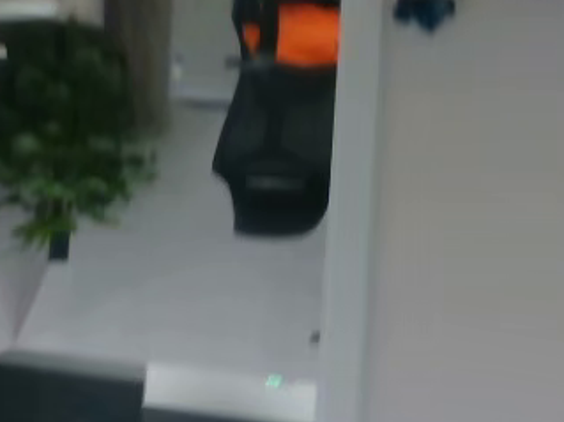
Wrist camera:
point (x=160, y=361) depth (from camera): 208.8 in
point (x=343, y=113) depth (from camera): 64.6 in
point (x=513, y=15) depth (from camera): 59.9 in
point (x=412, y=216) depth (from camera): 63.4 in
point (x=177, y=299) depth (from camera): 206.2 in
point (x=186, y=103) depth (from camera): 203.9 in
